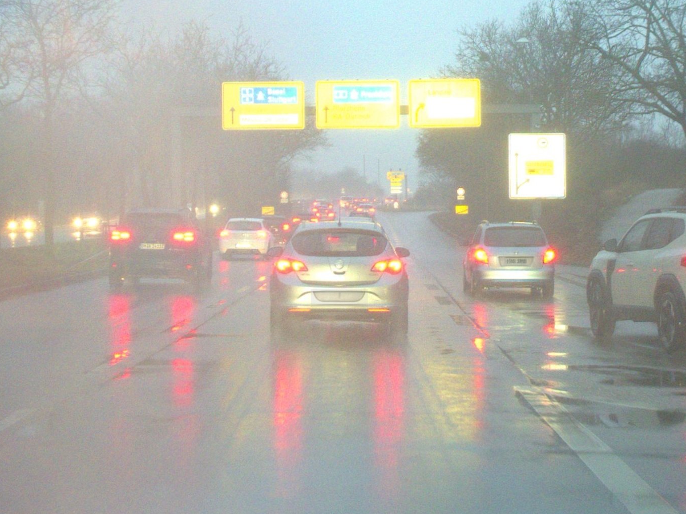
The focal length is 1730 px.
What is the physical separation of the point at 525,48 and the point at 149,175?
54.6ft

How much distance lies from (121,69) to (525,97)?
1697cm

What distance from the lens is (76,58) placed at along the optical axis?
7169cm

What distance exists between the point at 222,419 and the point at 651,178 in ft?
67.8

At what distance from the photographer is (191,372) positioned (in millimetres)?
72807

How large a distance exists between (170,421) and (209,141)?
11781 mm

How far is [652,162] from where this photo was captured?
71899mm

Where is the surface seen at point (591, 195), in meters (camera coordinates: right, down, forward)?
(10.49, -2.58, 72.66)

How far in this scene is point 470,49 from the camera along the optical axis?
7242 centimetres

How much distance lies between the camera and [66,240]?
5942cm

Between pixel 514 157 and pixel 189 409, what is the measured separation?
1724cm

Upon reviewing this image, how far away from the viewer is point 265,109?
239 ft

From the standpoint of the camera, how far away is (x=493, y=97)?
72672 mm

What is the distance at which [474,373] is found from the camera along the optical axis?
73036mm

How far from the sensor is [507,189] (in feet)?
239

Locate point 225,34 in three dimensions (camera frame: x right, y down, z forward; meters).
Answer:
(-4.92, -9.24, 72.34)

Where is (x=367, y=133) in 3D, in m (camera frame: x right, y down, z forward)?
(1.05, -5.17, 72.83)

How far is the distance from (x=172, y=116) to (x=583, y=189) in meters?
17.6
